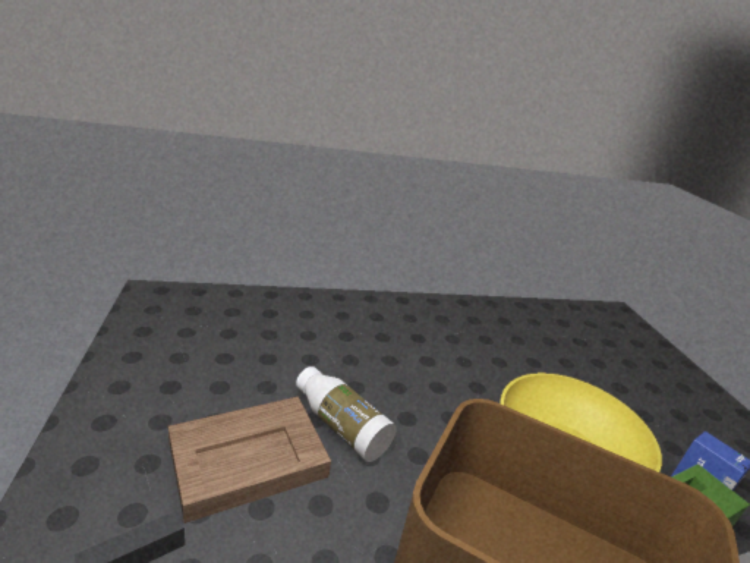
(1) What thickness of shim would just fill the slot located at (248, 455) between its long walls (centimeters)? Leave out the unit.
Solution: 4.8
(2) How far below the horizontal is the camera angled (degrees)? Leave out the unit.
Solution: 28
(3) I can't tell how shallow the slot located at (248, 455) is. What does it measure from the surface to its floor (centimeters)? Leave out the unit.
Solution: 0.6
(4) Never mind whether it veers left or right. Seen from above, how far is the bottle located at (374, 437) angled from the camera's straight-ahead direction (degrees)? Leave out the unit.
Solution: 49
